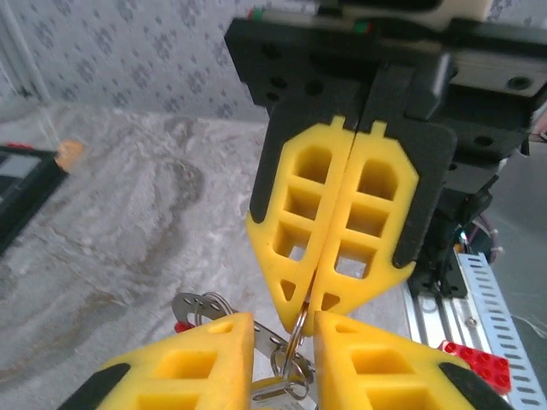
Suppose the picture is rotated 270 degrees counterclockwise. Is the perforated metal strip then in the top or bottom half?
Bottom

Turning the photo 90 degrees so its left edge becomes the bottom, would the perforated metal strip be below or above the gripper?
Above

